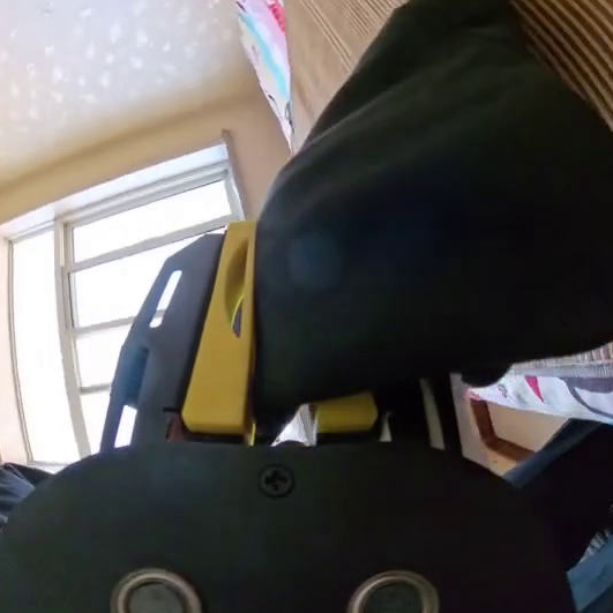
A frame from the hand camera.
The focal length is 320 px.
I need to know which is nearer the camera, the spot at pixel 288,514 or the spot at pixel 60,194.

The spot at pixel 288,514.

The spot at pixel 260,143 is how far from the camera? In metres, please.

2.04 m.

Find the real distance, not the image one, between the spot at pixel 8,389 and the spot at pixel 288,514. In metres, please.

3.13 m.

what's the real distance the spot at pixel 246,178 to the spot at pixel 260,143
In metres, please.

0.28 m.

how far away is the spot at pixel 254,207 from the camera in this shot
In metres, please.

1.98 m.

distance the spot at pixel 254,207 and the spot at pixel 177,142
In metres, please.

0.84 m.

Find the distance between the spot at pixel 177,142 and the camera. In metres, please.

2.05 m.

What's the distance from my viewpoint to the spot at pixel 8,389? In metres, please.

1.95 m.

